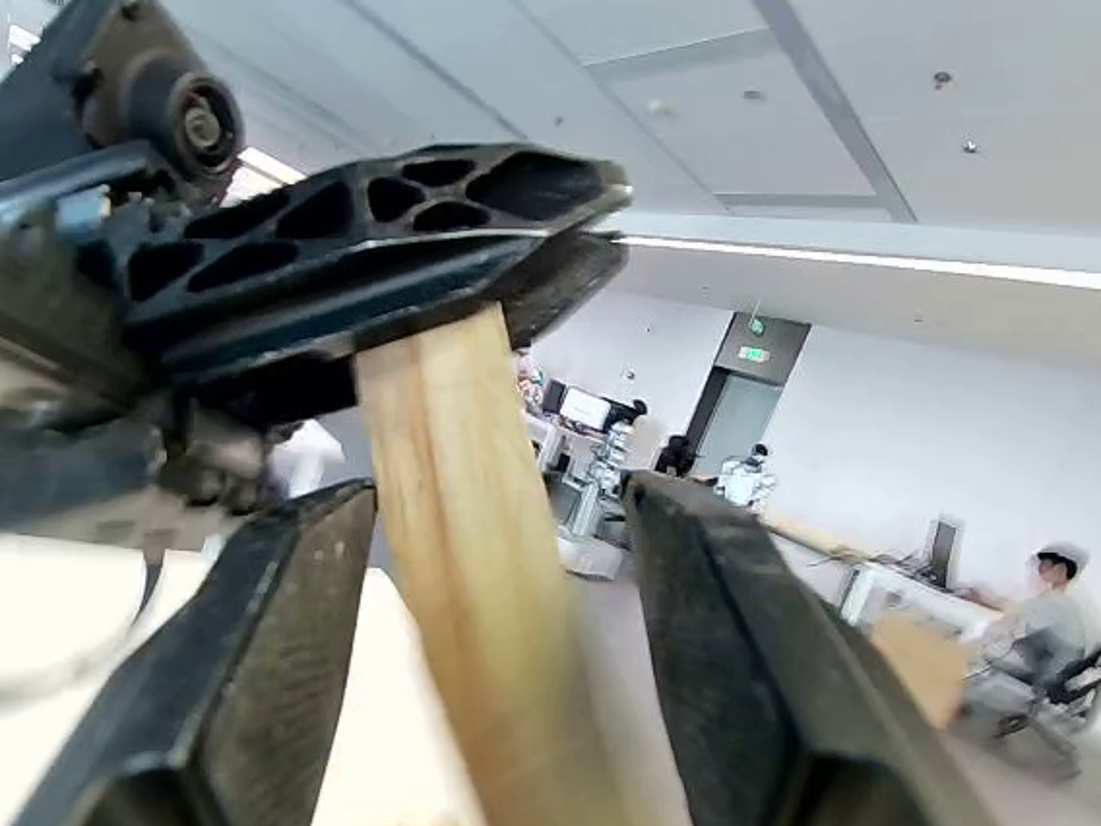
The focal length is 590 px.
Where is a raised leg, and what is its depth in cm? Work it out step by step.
Pixel: (462, 437)
Edges: (415, 621), (567, 576)
Size in the image = √((567 - 415)² + (621 - 576)²) = 159 px
Physical size ≈ 2.5 cm
Depth = focal length · physical size / size in the image = 590 · 2.5 / 159 = 9.3 cm
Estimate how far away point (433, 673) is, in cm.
9.1
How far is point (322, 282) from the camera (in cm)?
9.2
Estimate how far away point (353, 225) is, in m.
0.092
